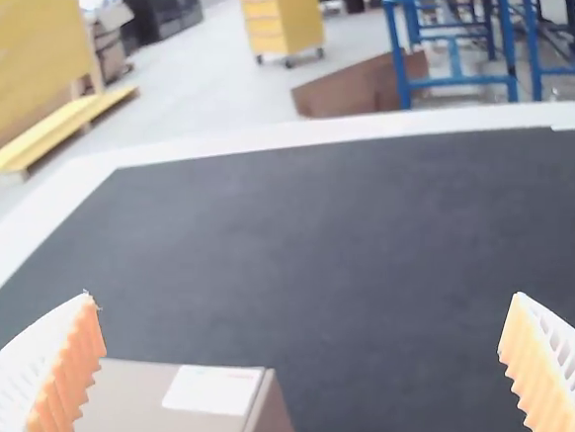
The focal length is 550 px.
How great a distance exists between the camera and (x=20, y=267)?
33.26 inches

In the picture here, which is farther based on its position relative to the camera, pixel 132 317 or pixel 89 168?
pixel 89 168

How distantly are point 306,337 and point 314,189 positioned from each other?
13.31 inches

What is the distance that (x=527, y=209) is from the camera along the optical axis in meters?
0.660

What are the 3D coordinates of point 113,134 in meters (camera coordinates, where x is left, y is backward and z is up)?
(1.216, -3.592, 0.569)

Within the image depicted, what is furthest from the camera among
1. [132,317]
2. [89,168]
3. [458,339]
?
[89,168]

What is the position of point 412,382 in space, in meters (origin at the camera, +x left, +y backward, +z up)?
(-0.112, -0.460, -0.149)

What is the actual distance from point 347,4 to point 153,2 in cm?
231.9

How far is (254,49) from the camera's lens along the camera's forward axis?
4228 millimetres

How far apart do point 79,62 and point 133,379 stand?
4.515 m

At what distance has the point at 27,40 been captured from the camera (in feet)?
11.869

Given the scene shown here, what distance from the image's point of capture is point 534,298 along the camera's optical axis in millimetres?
510

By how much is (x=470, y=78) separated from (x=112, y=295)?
7.943 feet

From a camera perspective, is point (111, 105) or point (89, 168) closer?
point (89, 168)

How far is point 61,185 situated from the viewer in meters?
1.167

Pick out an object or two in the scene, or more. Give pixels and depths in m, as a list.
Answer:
- box [171,412]: 0.368 m

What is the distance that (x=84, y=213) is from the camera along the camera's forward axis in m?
0.981

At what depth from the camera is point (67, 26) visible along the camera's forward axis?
4.104 meters
